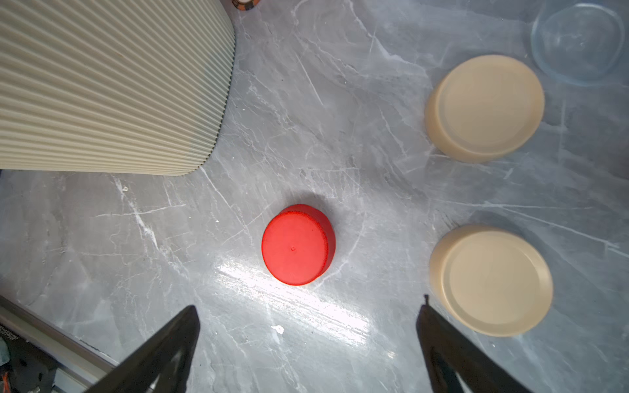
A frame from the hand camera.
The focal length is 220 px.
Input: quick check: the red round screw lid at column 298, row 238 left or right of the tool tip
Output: Left
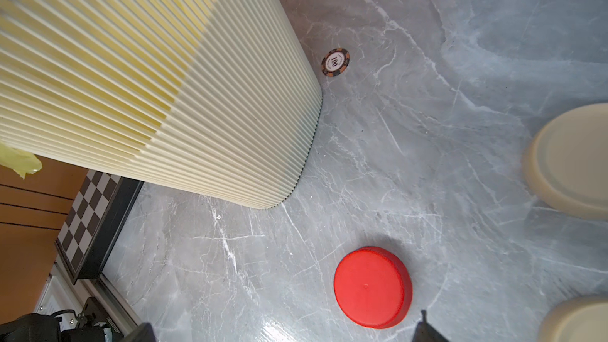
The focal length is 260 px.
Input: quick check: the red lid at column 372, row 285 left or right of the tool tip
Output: Right
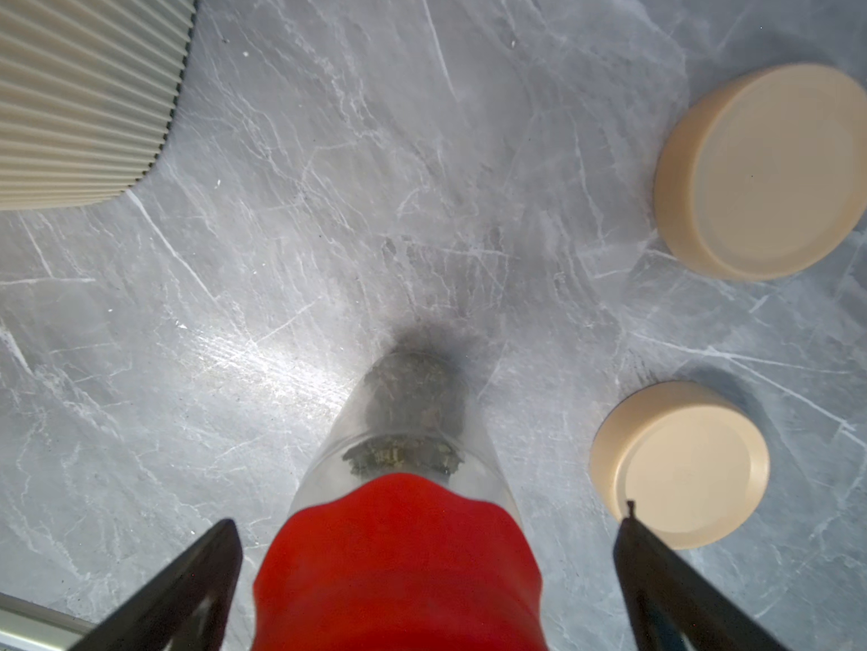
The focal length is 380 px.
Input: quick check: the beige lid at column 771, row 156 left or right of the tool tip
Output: Right
